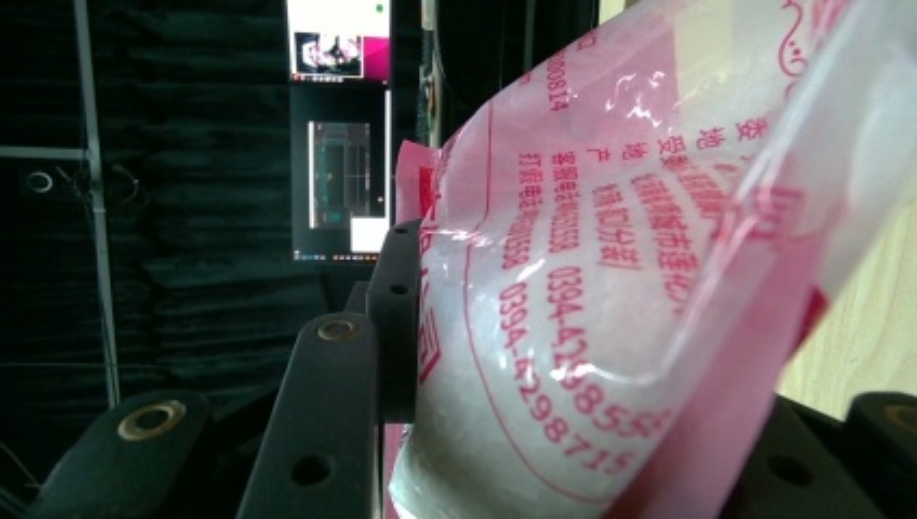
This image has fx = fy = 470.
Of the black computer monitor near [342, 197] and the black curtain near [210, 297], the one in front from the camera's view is the black computer monitor.
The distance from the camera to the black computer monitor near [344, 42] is 1964 mm.
